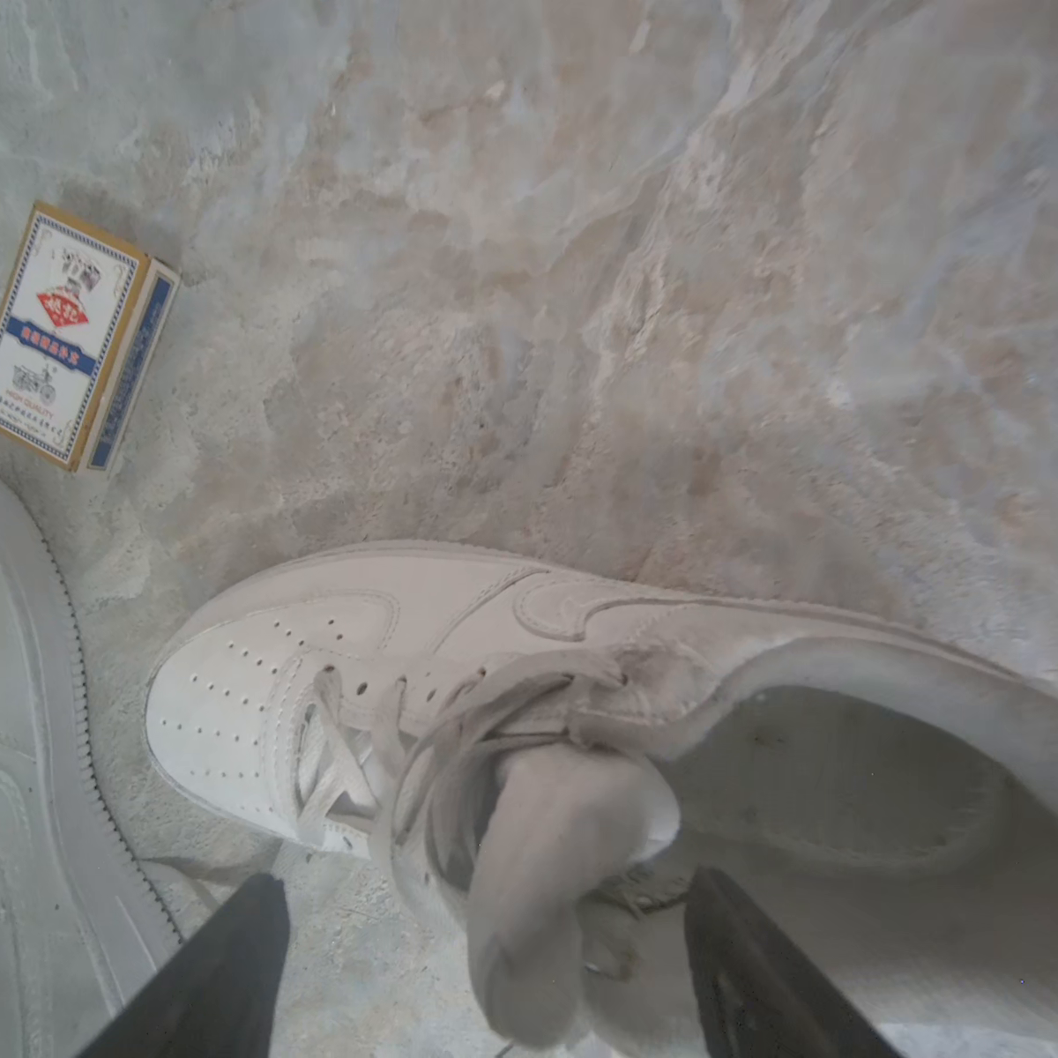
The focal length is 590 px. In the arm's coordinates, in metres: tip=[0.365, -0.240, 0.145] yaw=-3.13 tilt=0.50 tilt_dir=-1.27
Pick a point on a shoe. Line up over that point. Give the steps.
Shoe: at (440, 740)
Where the gripper would land: (489, 891)
Error right in the image ≈ -0.013 m
Error up in the image ≈ 0.016 m
Image right, in the arm's axes = (cos(yaw), sin(yaw)) = (cos(-3.13), sin(-3.13)) = (-1.000, -0.012)
Image up, in the arm's axes = (-sin(yaw), cos(yaw)) = (0.012, -1.000)
Move = error right × image right + error up × image up = -0.013 × (-1.000, -0.012) + 0.016 × (0.012, -1.000) = (0.013, -0.016) m
Target = tip + move = (0.365, -0.240) + (0.013, -0.016) = (0.378, -0.256) m
Distance to move = √(0.013² + (-0.016)²) = 0.021 m
Lined up already (within 0.02 m)? 0.021 ≥ 0.02, so no
